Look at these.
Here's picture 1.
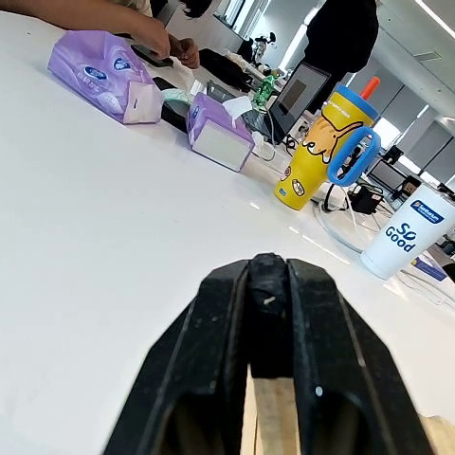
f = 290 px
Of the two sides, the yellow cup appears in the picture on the right.
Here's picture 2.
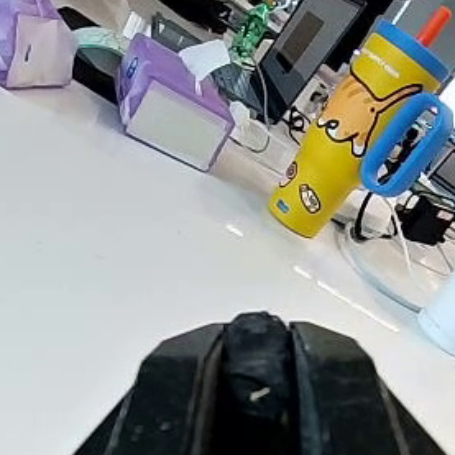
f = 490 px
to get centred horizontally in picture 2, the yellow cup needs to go left.
